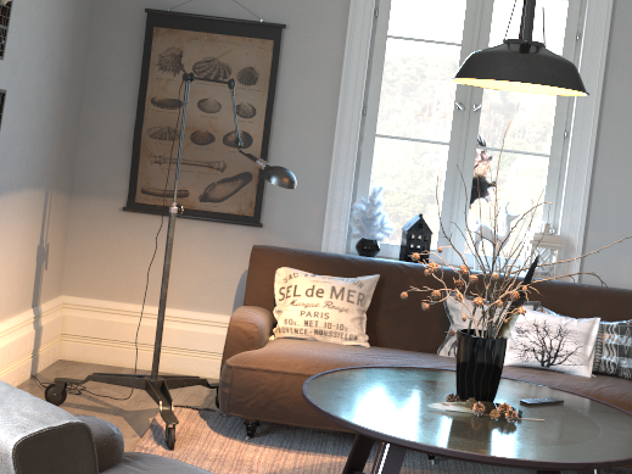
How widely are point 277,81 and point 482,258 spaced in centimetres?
152

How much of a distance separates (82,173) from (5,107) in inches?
49.3

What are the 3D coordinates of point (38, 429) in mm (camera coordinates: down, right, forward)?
(361, -522, 2077)

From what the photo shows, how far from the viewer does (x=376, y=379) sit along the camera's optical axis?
14.0 feet

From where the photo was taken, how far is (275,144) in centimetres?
604

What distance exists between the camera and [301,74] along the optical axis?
19.7 feet

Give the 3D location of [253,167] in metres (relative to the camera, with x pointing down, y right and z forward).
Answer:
(-0.39, -0.35, 6.02)

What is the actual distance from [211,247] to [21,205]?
1.19 metres

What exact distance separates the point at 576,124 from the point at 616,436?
2542mm

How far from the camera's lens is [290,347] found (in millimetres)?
4953

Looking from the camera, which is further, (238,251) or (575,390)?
(238,251)

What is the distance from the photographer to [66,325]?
242 inches

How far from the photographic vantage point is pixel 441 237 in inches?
239

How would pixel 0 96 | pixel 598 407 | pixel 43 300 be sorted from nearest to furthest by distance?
1. pixel 598 407
2. pixel 0 96
3. pixel 43 300

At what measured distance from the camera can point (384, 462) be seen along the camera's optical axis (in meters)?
3.61

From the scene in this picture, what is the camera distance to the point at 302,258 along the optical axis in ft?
18.0

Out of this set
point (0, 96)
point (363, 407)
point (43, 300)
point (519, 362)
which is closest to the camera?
point (363, 407)

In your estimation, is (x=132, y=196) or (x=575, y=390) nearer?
(x=575, y=390)

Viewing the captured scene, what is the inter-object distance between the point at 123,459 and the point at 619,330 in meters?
2.96

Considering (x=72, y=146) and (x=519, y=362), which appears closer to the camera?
(x=519, y=362)

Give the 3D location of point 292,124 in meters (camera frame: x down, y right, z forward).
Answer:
(-0.63, -0.13, 6.02)

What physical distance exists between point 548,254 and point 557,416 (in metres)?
1.97

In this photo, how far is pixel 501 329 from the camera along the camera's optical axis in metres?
3.93
